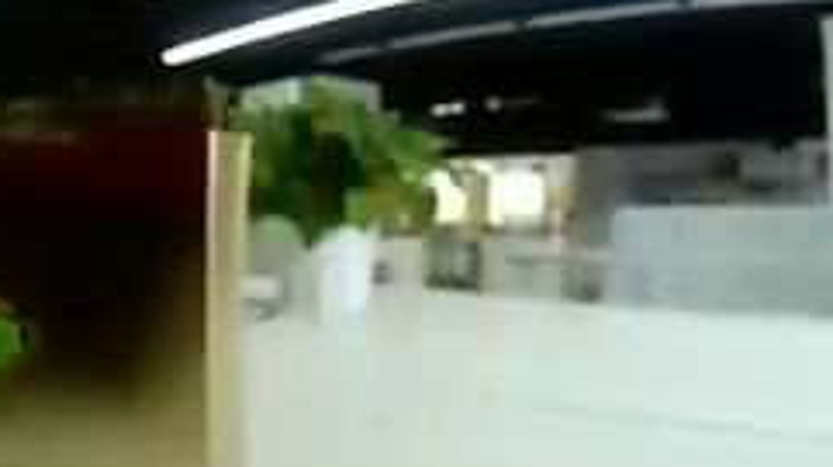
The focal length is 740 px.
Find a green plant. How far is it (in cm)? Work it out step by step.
Pixel: (340, 157)
Opposite edges: (334, 91), (355, 228)
Apparent size = sqrt((355 - 334)**2 + (228 - 91)**2) = 139 px
True size ~ 18.5 cm
Depth = focal length * true size / apparent size = 740 * 18.5 / 139 = 98.5 cm
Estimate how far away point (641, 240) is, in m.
1.20
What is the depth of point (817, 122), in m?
4.81
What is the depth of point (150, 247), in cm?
23.0
